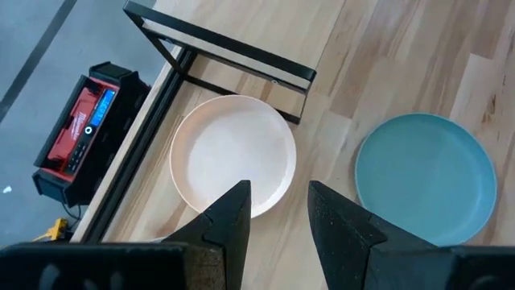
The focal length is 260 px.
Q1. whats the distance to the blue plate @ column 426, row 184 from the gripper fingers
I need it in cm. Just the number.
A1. 35.2

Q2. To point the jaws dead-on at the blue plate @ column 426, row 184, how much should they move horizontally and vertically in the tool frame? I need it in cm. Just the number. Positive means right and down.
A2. [23.0, 12.1]

